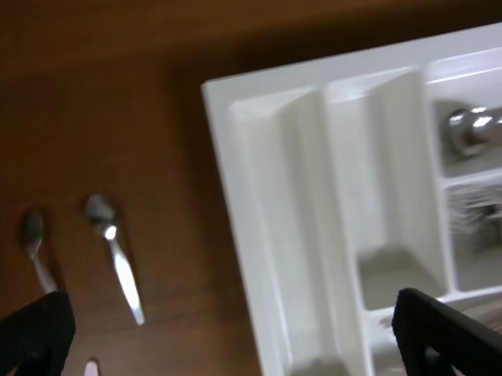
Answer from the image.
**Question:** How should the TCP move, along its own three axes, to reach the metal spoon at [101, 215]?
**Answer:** left by 0.130 meters / down by 0.096 meters / forward by 0.213 meters

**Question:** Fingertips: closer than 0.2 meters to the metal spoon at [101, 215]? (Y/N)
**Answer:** N

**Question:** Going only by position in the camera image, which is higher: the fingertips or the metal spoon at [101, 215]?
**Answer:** the metal spoon at [101, 215]

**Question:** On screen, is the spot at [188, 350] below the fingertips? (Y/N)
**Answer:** Y

